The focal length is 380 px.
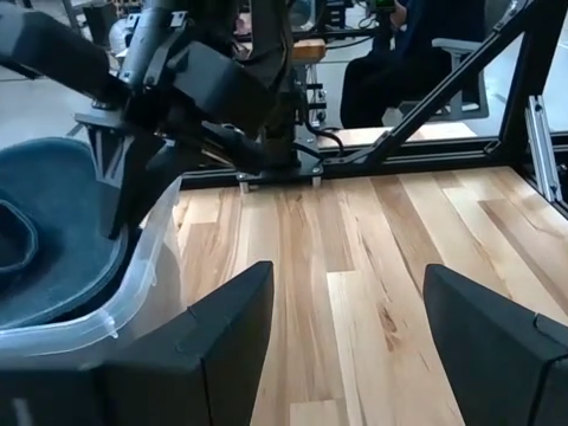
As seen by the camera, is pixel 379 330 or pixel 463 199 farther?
pixel 463 199

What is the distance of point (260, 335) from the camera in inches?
3.53

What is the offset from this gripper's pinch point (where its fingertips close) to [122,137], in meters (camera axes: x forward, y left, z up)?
(0.140, 0.120, 0.067)

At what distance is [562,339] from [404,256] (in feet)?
1.254

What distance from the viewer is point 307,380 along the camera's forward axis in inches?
12.41

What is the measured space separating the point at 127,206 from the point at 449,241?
0.354 meters

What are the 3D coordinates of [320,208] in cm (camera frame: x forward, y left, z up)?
(52.4, -5.1, 0.5)

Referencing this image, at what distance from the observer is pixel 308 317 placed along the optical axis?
37.0 cm

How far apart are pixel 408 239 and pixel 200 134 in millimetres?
288

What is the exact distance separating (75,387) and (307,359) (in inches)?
12.50

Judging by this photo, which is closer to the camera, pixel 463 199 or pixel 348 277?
pixel 348 277

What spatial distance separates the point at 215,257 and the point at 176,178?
0.175 metres

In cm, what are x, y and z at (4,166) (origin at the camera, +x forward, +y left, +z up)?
(30.1, 20.5, 3.4)

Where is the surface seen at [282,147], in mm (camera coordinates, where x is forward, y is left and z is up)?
(561, 1, 95)

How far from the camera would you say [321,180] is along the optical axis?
58.6cm

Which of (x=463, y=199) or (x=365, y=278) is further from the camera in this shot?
(x=463, y=199)

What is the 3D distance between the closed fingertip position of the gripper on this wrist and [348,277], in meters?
0.310

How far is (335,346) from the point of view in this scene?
339 millimetres

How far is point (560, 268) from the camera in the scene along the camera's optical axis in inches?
15.34

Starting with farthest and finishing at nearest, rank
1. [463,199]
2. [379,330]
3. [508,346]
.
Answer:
[463,199]
[379,330]
[508,346]

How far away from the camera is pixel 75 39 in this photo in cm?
20.1

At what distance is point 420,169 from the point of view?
0.583 m

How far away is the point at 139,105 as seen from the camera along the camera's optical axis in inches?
9.67

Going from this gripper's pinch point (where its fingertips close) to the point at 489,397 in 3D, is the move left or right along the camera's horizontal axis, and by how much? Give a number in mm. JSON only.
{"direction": "right", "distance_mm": 20}

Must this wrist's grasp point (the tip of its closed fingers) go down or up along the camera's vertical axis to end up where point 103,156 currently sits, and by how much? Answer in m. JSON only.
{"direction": "up", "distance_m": 0.055}

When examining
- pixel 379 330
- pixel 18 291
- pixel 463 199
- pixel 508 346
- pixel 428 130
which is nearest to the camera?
pixel 508 346

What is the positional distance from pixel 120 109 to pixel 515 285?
390mm
